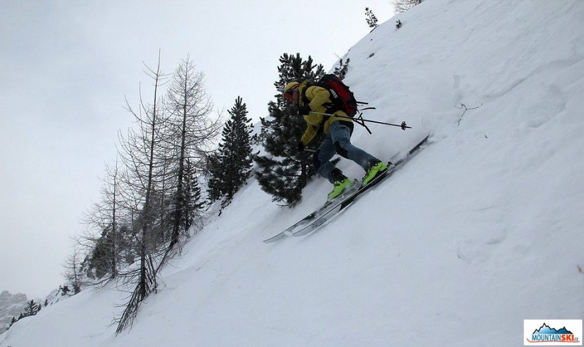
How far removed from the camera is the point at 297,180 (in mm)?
6820

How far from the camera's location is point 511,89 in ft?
12.5

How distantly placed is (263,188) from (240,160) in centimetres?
1391

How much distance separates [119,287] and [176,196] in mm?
4548

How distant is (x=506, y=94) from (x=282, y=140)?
412 cm

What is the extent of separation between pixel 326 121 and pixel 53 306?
1849 cm

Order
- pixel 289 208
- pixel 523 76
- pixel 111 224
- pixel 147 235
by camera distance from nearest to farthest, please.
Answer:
pixel 523 76, pixel 289 208, pixel 147 235, pixel 111 224

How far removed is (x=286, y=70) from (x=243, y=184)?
424 inches

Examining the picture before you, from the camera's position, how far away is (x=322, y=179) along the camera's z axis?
6484 mm

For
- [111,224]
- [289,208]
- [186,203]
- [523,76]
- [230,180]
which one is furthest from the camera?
[230,180]

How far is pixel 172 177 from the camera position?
10984 mm

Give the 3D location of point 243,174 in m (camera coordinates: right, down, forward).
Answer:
(-3.15, 0.04, 19.16)

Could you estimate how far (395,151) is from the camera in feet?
15.9

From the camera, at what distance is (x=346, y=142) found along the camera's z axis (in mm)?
4711

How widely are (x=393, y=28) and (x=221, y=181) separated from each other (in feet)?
45.4

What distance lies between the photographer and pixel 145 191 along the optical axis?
874 centimetres

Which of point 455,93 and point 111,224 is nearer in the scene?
point 455,93

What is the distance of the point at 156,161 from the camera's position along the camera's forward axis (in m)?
9.77

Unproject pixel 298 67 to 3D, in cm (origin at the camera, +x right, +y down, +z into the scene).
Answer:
(19, -292, 816)

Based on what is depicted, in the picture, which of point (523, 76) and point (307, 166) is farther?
point (307, 166)

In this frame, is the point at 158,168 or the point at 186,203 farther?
the point at 186,203

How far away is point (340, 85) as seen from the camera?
4988 mm

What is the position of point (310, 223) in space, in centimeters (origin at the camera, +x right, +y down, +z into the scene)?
(29, 80, 469)
